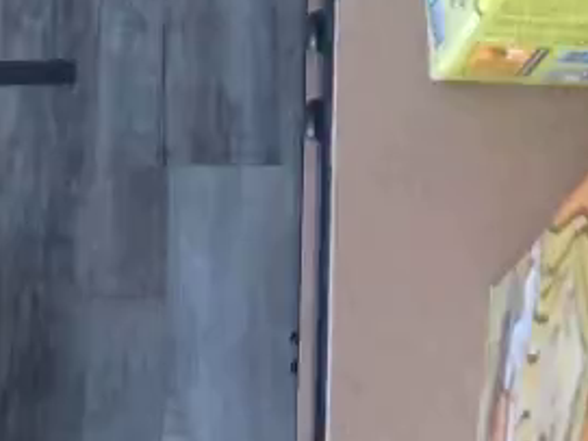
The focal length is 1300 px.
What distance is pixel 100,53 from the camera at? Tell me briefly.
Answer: The camera is separated from pixel 100,53 by 100.7 cm.
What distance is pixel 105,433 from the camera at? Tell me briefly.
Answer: The camera is separated from pixel 105,433 by 95.7 cm.
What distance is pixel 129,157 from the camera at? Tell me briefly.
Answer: The camera is separated from pixel 129,157 by 99.2 cm.
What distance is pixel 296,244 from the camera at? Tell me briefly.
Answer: The camera is separated from pixel 296,244 by 98.0 cm.
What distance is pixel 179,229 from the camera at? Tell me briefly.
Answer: The camera is separated from pixel 179,229 by 98.2 cm.
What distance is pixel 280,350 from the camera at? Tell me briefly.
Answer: The camera is separated from pixel 280,350 by 96.6 cm.
